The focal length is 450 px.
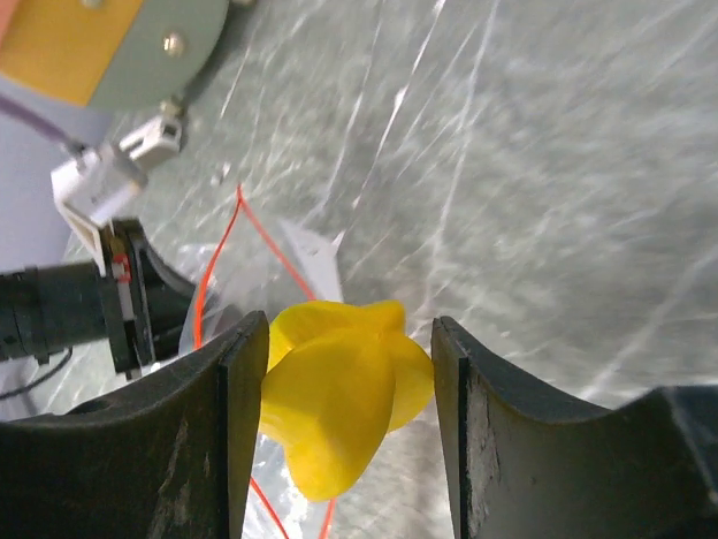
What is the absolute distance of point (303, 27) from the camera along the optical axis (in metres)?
0.422

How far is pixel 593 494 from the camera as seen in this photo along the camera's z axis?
48 mm

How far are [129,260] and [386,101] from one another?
0.216 meters

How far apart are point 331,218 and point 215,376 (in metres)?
0.270

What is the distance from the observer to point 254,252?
1.350 feet

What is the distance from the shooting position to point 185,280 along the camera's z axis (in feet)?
1.165

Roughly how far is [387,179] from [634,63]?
0.166m

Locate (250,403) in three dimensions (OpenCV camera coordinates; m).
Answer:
(-0.028, 0.035, 0.119)

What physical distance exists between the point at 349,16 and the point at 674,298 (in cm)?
33.0

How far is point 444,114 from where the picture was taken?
12.21 inches

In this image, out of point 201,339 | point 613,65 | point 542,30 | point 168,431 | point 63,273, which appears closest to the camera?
point 168,431

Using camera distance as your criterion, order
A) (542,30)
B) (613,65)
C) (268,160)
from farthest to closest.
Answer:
1. (268,160)
2. (542,30)
3. (613,65)

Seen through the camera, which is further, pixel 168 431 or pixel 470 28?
pixel 470 28

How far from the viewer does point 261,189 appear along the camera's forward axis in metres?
0.420

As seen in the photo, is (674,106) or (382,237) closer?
(674,106)

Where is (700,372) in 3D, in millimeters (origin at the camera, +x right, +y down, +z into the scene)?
(157, 47, 202)

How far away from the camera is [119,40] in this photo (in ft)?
1.401

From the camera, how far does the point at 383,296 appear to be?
0.317 m

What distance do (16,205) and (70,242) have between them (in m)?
0.083

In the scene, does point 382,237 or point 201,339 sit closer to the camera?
point 382,237

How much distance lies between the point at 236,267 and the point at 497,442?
38.0 cm

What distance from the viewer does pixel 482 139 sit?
289 millimetres

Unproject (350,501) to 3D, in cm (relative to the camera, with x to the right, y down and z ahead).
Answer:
(-0.6, 15.8, 30.7)
